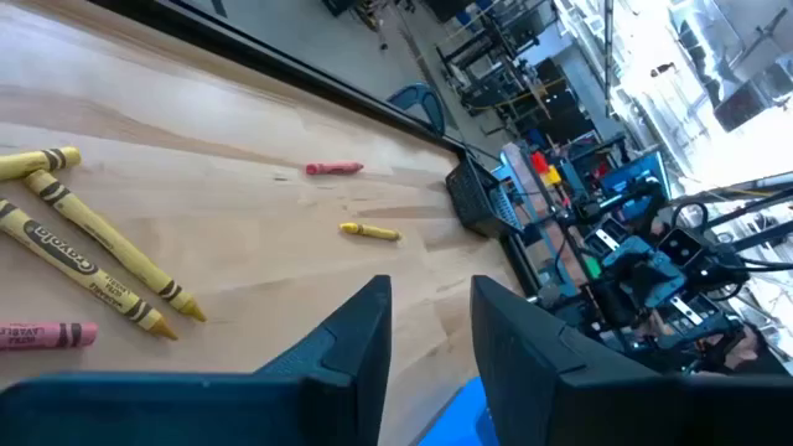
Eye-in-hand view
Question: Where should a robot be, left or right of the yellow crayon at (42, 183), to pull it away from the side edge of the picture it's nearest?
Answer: right

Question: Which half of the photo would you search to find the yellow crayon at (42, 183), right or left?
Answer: left

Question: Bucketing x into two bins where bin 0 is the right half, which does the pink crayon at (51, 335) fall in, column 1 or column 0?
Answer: column 1

